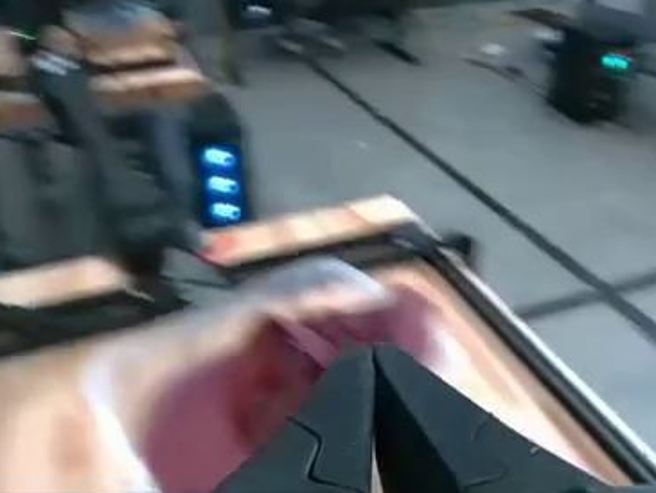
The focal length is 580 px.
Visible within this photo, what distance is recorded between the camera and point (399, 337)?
0.480m

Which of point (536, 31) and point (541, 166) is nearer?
point (541, 166)

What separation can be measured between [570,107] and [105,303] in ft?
10.361

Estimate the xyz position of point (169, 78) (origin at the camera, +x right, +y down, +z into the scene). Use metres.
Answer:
(-0.416, -0.441, 1.550)

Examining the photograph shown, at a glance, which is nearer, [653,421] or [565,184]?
[653,421]

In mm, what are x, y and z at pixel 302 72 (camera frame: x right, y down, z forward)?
(-179, -1239, 4230)

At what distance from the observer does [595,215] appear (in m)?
2.436

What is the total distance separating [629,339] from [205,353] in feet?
5.193

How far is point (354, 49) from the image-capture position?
15.241 ft

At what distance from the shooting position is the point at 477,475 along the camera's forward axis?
0.059 m

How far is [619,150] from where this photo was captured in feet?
9.730

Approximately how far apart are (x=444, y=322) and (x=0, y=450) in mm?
492

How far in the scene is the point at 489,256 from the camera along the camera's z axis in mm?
2185

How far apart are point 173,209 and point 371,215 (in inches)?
12.94

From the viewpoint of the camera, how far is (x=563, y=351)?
1.760m

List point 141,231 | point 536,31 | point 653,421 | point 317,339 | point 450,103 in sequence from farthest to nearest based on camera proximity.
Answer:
point 536,31
point 450,103
point 653,421
point 141,231
point 317,339

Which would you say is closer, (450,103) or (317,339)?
(317,339)

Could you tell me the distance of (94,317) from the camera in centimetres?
69.6

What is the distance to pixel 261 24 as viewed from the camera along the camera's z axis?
4378 millimetres

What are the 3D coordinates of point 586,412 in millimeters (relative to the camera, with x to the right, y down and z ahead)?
(252, 162, 558)

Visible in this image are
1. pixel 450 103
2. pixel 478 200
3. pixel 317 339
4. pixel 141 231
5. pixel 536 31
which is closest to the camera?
pixel 317 339

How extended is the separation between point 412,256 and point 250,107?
3.026m

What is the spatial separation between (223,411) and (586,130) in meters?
3.204
